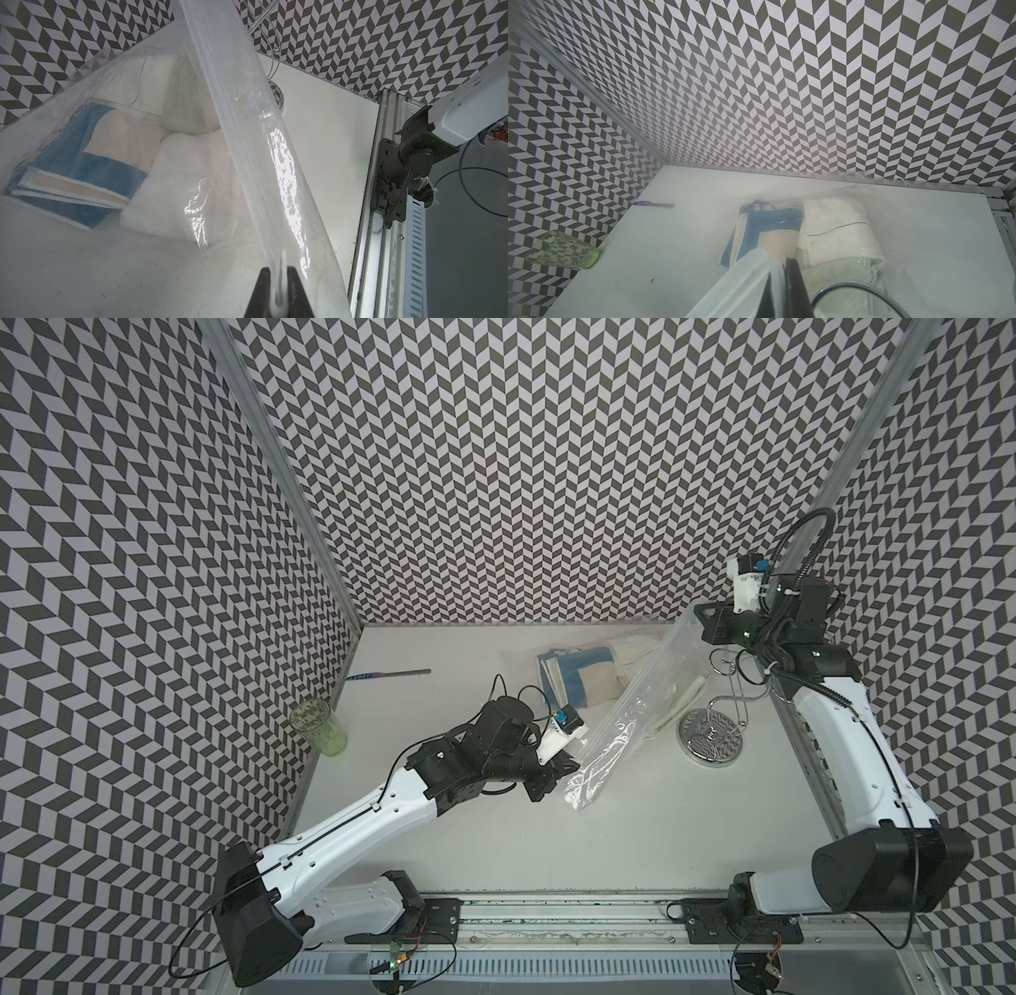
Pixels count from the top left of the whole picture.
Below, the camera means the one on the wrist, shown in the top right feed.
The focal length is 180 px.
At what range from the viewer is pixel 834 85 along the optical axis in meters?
0.321

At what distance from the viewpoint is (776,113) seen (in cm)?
41.8

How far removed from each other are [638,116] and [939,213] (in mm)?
925

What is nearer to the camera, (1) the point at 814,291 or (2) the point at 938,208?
(1) the point at 814,291

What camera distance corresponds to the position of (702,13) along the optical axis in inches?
11.82

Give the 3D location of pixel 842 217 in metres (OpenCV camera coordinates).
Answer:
(0.164, 0.111, 0.390)

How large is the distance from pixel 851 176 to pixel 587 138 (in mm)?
862

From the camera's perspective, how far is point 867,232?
0.355 metres

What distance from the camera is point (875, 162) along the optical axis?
42.6 centimetres

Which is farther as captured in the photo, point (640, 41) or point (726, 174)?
point (726, 174)

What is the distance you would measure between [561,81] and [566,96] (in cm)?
3.9

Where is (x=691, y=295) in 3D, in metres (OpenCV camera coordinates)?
(-0.182, 0.296, 0.424)

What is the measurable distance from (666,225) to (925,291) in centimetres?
67.8

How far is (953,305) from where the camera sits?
11.73 inches

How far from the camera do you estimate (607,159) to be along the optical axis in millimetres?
661

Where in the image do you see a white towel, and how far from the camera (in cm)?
[837,237], 36.4 cm

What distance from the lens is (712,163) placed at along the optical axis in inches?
28.08

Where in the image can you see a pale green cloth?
[837,278]

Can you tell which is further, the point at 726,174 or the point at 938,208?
the point at 726,174
